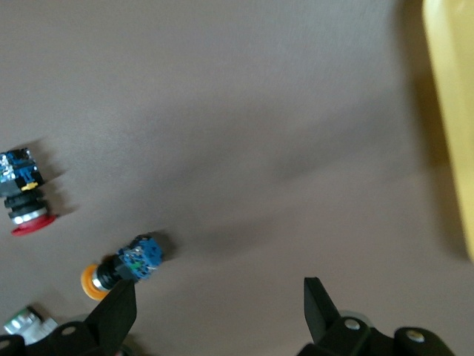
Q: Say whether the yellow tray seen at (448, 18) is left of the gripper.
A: No
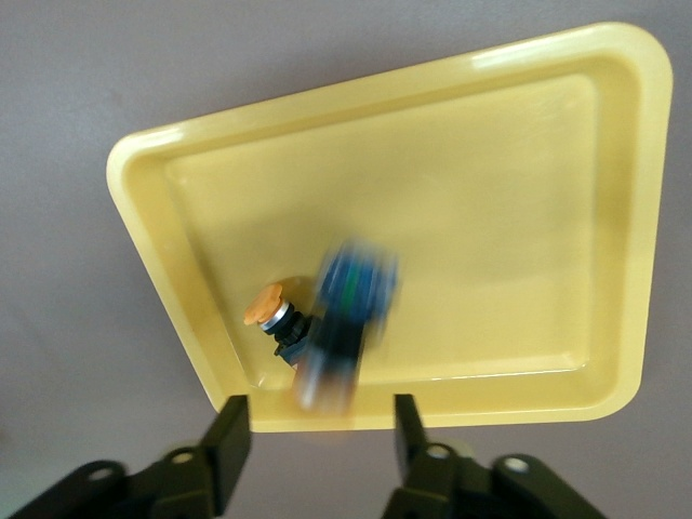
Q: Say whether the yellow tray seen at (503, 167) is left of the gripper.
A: No
